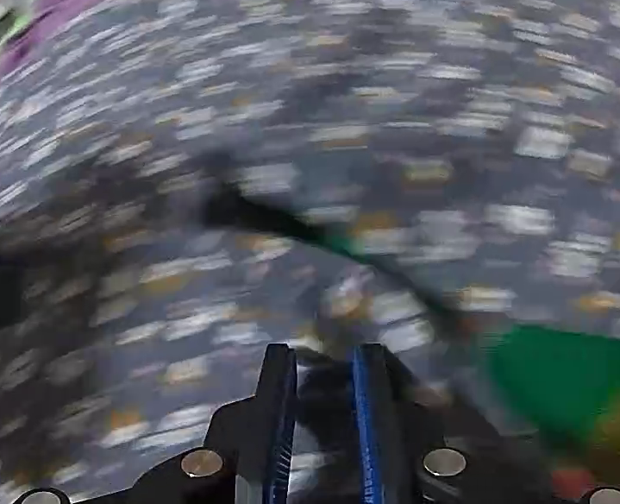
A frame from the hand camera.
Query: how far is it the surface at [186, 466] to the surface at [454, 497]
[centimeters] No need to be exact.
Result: 4
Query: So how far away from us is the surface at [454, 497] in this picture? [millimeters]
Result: 71
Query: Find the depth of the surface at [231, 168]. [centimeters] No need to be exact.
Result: 18
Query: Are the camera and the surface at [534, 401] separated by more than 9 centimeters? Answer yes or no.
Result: Yes.
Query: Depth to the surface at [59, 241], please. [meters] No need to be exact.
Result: 0.19
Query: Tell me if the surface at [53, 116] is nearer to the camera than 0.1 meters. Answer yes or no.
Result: No.
